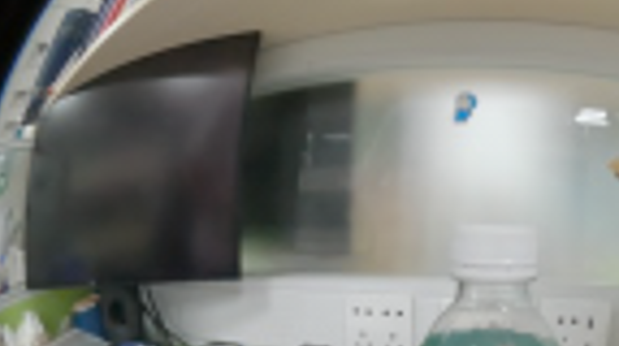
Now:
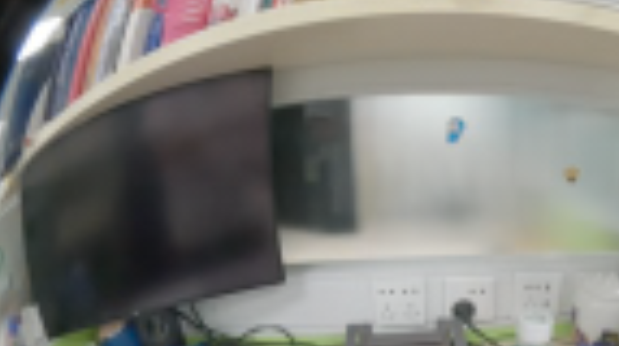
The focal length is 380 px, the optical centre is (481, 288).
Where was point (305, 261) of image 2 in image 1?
[276, 267]
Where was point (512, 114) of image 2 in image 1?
[538, 88]
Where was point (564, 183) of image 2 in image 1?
[611, 182]
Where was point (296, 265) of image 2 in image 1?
[267, 271]
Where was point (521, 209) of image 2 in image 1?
[554, 213]
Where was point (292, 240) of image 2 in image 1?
[265, 238]
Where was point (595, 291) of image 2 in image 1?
out of view
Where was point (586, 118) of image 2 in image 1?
out of view
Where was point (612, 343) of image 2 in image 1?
out of view
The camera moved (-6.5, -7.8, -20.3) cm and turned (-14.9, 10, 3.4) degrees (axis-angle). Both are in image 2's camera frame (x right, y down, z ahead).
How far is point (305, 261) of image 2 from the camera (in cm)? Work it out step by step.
Match in image 1: (276, 267)
Lens distortion: too large to triangulate
Depth by eye ≈ 59.9 cm
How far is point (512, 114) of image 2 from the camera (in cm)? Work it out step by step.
Match in image 1: (538, 88)
Lens distortion: too large to triangulate
Depth by eye ≈ 55.0 cm
